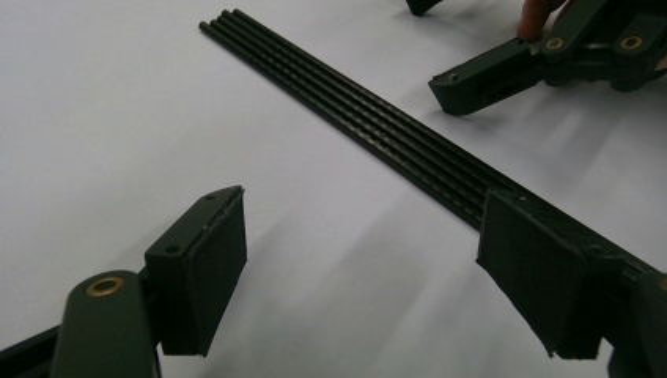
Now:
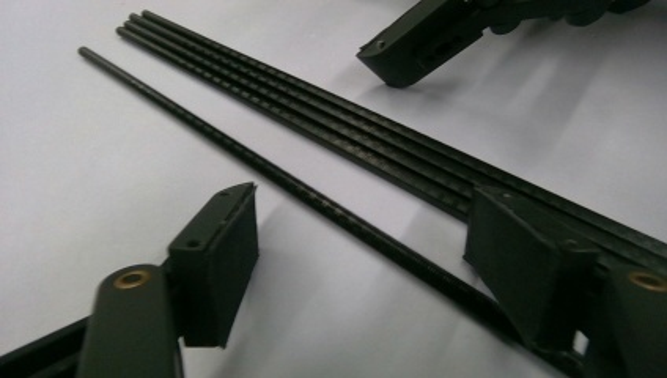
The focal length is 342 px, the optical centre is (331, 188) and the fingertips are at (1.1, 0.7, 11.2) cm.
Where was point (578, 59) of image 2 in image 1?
[599, 116]
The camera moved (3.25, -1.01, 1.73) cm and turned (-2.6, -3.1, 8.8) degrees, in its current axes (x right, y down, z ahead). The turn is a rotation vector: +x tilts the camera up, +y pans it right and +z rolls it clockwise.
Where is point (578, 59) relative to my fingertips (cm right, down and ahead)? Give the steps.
In image 1: (599, 116)
Lens distortion: small
Without the rotation = (599, 116) rotated by (2.6, 3.1, -8.8) degrees = (618, 52)
Parallax in x = 618 - 578 = 40 px
Pixels from centre = 618 - 331 = 287 px
Depth = (focal length * move right - pixels from centre * move ahead) / parallax = (342 * 3.25 - 287 * 1.73) / 40 = (1111.5 - 496.51) / 40 = 614.99 / 40 = 15.4 cm
Right of the camera ~ 11.3 cm
Down from the camera ~ -5.9 cm
From the fingertips = (right, down, depth) - fingertips = (11.3, -5.9, 15.4) - (1.1, 0.7, 11.2) = (10.2, -6.6, 4.2) cm
Between the fingers? no
